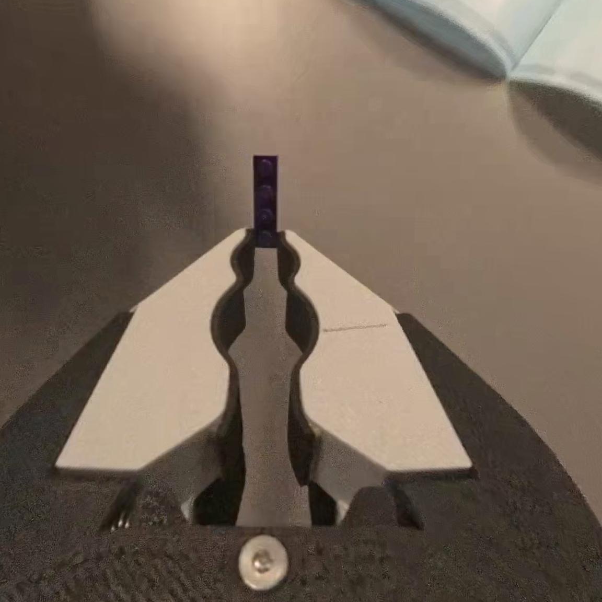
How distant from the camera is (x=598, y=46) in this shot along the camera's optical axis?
0.596 feet

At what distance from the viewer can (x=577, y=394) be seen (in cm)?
19.6

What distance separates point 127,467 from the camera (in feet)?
0.212

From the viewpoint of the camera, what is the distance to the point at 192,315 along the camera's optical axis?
0.094m

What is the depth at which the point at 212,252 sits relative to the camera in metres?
0.117

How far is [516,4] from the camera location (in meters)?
0.183

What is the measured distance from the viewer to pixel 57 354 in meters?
0.191

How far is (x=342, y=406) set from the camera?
0.077 metres

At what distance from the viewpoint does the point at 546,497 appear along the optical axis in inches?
2.61

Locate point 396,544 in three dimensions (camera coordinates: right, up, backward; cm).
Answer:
(1.1, -2.9, -5.5)
